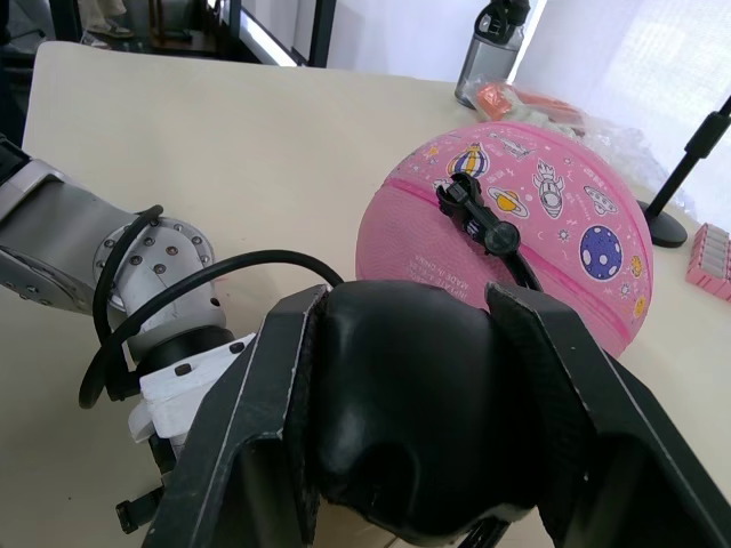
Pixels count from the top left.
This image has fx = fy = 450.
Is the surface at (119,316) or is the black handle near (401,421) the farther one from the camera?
surface at (119,316)
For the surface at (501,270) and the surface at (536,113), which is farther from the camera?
surface at (536,113)
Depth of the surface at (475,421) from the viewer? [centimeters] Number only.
6.8
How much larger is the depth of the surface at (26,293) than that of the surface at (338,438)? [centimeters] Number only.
15.8
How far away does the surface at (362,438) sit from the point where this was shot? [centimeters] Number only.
6.5
